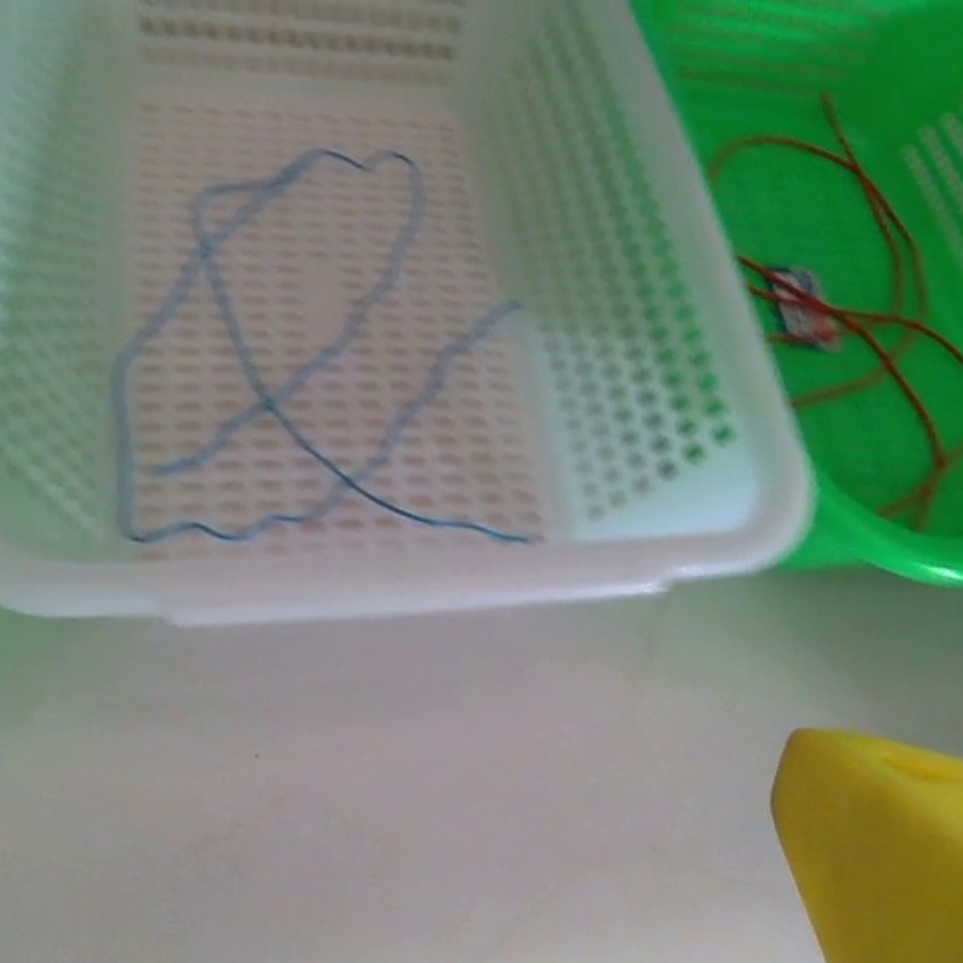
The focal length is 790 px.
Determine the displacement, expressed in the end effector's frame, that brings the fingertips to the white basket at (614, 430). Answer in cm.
right: 9.9, down: 4.9 and forward: 23.1

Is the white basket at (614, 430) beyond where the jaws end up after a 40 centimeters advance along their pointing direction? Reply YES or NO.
NO.

